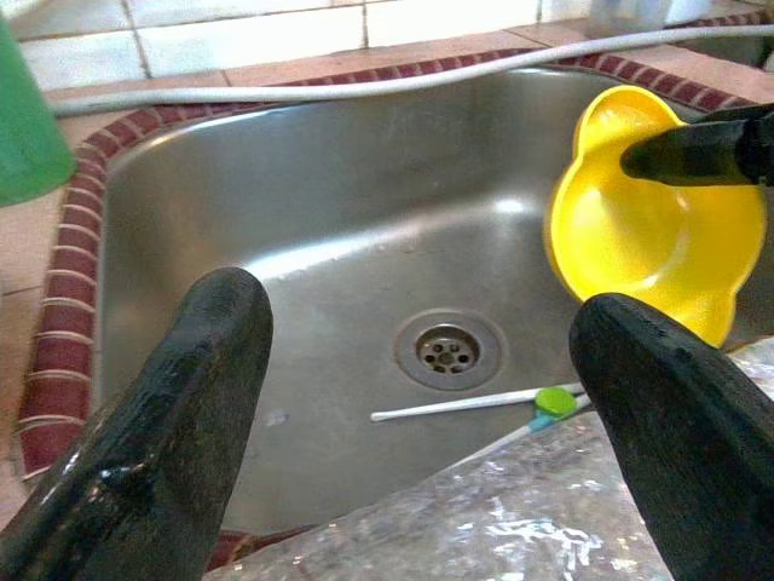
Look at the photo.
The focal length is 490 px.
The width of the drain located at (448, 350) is 81 mm.
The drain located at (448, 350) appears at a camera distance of 382 mm.
